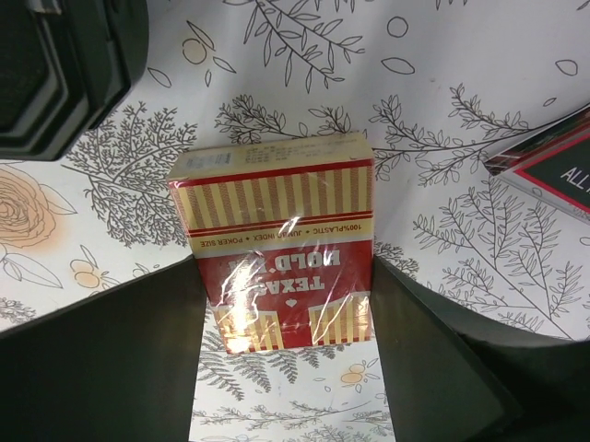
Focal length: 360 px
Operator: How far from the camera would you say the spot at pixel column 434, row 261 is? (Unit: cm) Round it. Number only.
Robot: 16
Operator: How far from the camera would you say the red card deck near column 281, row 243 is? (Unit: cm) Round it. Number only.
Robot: 13
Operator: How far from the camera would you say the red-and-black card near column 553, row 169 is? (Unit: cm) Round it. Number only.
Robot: 13
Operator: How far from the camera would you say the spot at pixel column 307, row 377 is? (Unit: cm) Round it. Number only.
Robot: 21
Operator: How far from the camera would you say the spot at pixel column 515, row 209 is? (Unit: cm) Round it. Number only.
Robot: 15
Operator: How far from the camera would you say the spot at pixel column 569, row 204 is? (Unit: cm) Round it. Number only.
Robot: 14
